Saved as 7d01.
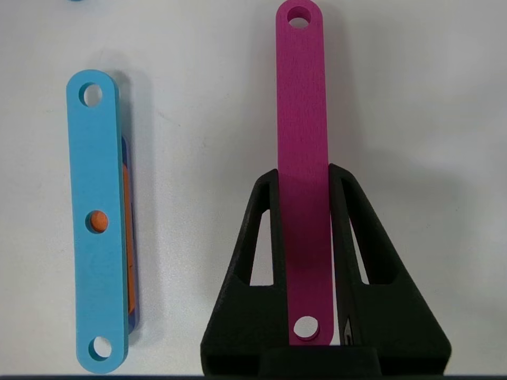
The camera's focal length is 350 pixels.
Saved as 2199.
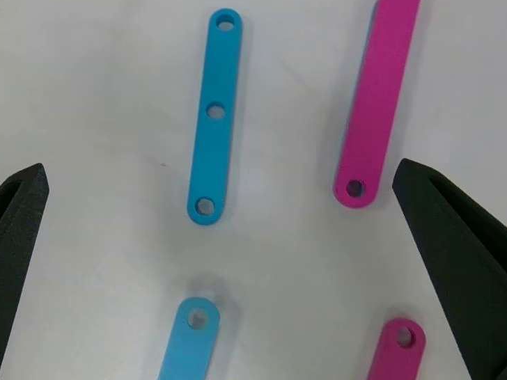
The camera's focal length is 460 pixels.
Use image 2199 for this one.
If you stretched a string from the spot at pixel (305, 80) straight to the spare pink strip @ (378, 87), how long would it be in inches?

1.5 inches

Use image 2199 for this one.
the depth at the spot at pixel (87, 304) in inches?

8.5 inches

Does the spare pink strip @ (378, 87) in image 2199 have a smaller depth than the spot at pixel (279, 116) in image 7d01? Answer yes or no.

No

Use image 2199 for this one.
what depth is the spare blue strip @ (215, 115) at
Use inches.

9.4 inches

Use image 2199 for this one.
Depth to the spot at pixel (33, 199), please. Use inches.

4.3 inches

